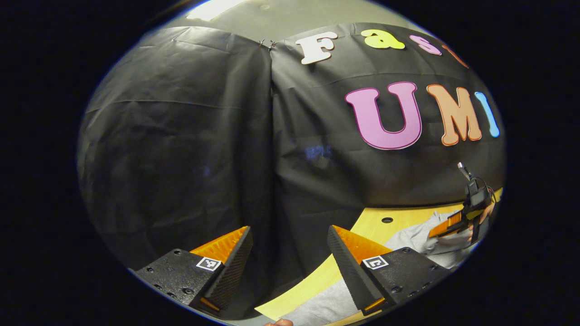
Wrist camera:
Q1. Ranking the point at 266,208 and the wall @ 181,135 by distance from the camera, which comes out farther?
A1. The point at 266,208, I'd say.

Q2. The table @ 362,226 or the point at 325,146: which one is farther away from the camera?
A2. The point at 325,146, I'd say.

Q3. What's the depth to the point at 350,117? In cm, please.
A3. Estimated at 56.9 cm.

